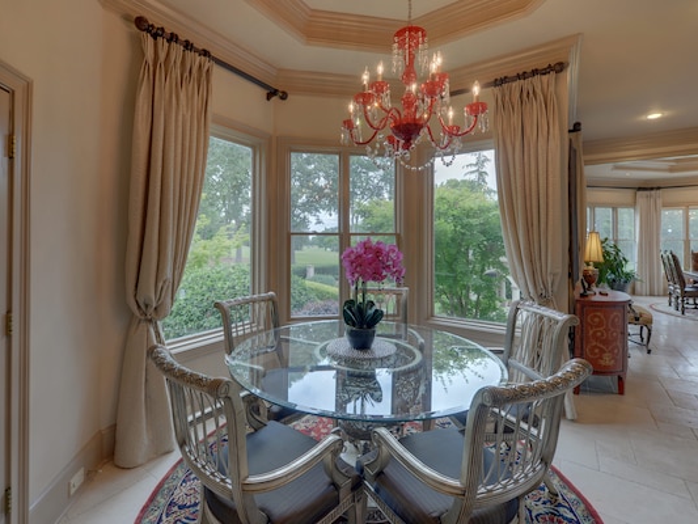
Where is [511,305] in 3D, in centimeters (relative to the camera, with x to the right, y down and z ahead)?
(101, 27, 222)

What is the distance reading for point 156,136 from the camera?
209cm

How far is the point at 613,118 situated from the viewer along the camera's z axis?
4.39m

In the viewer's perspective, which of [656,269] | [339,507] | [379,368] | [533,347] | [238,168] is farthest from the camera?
[656,269]

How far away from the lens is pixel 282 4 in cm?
244

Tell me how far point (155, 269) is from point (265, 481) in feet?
5.05

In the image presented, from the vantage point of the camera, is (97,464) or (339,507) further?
(97,464)

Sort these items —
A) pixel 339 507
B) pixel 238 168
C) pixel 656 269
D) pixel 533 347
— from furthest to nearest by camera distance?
1. pixel 656 269
2. pixel 238 168
3. pixel 533 347
4. pixel 339 507

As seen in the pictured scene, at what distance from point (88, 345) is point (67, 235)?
2.14ft

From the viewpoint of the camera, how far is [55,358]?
1675mm

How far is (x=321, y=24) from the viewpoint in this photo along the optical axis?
2.69m

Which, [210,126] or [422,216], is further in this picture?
[422,216]

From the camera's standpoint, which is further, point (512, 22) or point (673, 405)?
point (673, 405)

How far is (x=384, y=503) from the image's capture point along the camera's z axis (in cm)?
130

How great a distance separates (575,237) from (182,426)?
334 centimetres

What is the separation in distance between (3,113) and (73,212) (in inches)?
22.1

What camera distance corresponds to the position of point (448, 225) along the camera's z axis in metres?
3.52

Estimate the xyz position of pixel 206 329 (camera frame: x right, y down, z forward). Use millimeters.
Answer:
(-1191, 558, 2806)

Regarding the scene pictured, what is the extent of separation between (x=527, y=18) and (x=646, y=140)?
12.7ft

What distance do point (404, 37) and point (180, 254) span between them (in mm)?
1947

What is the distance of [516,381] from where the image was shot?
208 cm

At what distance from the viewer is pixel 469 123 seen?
2.00 m

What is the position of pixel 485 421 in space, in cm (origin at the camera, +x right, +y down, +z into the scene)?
(38, 45, 101)
